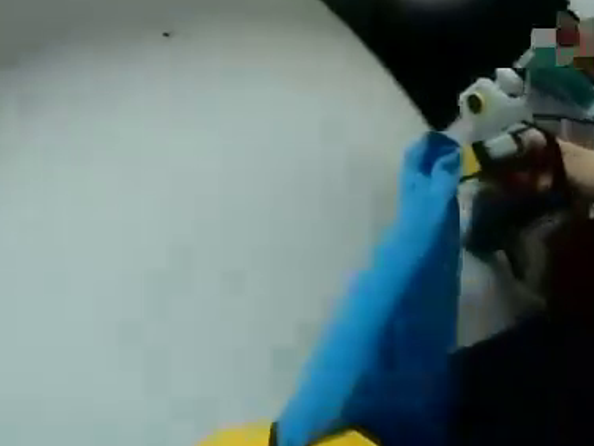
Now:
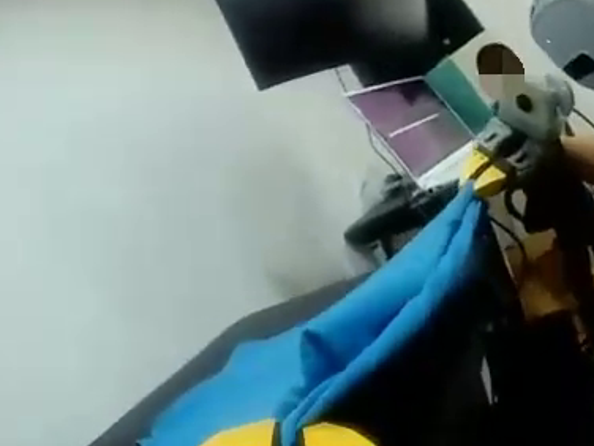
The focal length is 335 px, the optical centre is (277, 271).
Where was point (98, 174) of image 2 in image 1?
[214, 273]
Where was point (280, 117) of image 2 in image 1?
[362, 139]
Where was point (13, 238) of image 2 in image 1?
[142, 387]
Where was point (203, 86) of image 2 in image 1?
[276, 129]
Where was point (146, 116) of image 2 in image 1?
[235, 183]
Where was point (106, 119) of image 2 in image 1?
[193, 201]
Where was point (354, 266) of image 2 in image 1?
[481, 276]
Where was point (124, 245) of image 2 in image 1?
[276, 349]
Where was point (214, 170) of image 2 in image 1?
[331, 223]
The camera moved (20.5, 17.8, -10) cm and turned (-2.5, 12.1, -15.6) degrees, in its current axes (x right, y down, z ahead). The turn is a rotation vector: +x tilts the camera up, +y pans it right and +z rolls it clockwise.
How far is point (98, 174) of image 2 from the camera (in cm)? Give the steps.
In image 1: (214, 273)
Lens distortion: too large to triangulate
Depth by eye ≈ 79.5 cm
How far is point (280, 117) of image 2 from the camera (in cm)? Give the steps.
In image 1: (362, 139)
Lens distortion: too large to triangulate
Depth by eye ≈ 140.7 cm
